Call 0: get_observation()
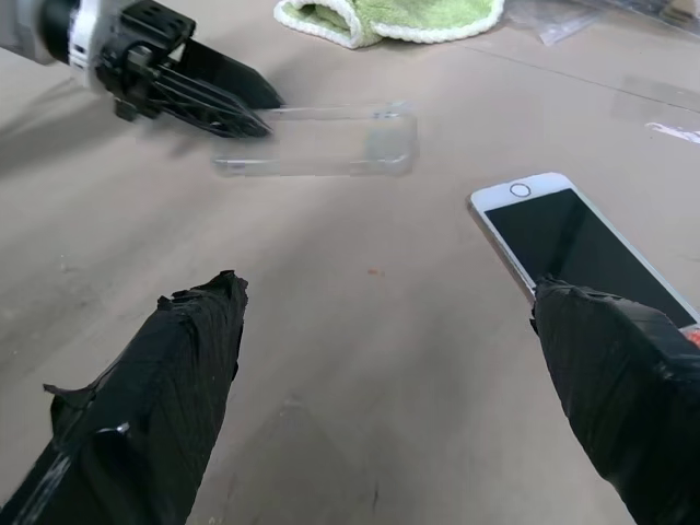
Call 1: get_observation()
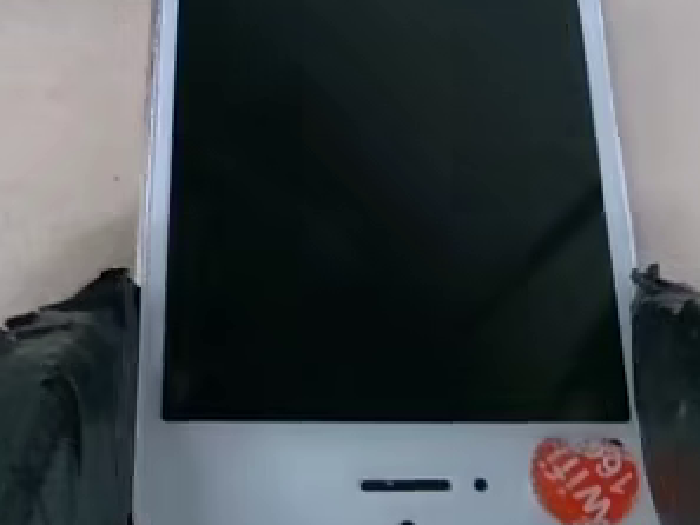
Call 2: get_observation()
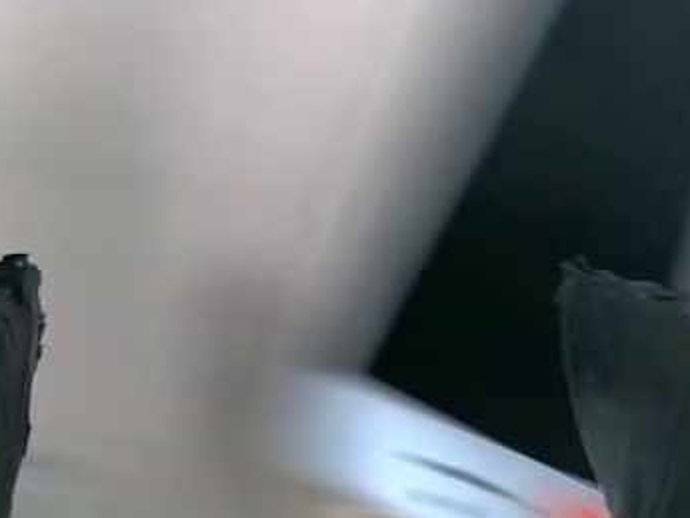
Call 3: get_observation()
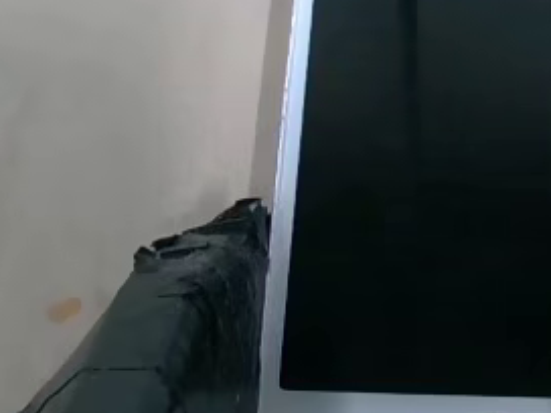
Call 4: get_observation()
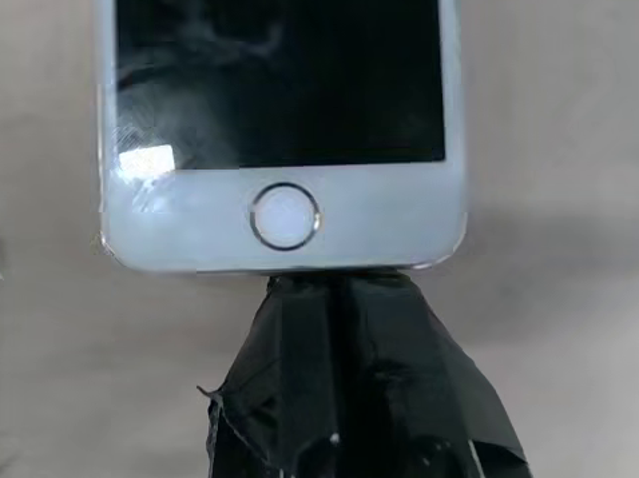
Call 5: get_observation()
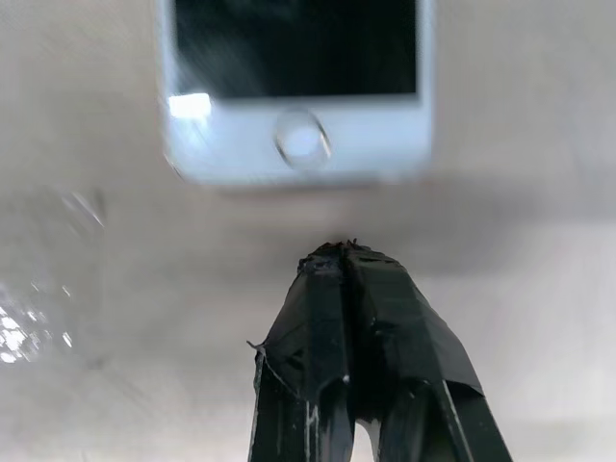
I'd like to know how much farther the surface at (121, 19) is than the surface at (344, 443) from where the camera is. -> Approximately 2.6 centimeters.
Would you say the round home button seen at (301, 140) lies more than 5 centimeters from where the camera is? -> yes
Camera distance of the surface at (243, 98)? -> Maybe 8.2 centimeters.
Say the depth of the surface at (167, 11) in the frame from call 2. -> I'd estimate 16.5 centimeters.
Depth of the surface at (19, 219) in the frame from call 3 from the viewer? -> It's roughly 11.7 centimeters from the lens.
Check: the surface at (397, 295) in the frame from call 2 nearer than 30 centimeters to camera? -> yes
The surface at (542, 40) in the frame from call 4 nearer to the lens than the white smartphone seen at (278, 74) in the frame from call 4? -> no
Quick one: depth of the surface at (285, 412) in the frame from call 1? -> 9.9 centimeters from the camera.
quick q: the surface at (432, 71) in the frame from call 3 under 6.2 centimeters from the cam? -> no
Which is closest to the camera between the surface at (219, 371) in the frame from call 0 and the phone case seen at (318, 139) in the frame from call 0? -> The surface at (219, 371) in the frame from call 0.
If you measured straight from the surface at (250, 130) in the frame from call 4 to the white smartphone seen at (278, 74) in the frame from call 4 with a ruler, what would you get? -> About 0.9 centimeters.
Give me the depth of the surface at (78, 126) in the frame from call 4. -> 9.5 centimeters, roughly.
